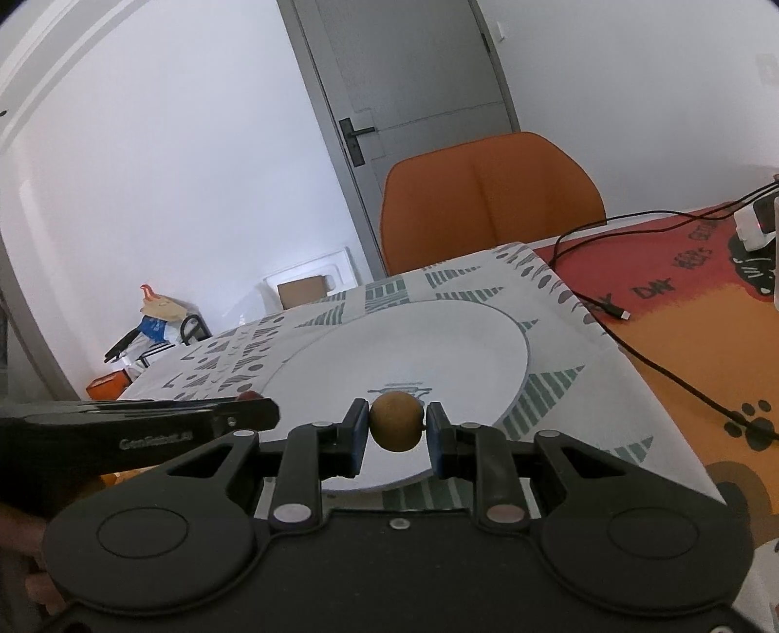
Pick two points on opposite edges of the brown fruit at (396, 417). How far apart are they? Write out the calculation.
Actual size: about 2.1 cm
Endpoints: (396, 392), (396, 452)
Apparent size = 452 - 392 = 60 px
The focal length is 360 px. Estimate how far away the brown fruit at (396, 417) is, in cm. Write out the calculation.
Distance from the camera = focal length * actual size / apparent size = 360 * 2.1 / 60 = 12.6 cm
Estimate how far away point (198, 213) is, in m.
1.614
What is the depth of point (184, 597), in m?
0.032
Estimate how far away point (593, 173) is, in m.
1.039
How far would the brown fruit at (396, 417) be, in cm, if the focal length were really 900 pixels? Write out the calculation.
Distance from the camera = focal length * actual size / apparent size = 900 * 2.1 / 60 = 31.5 cm
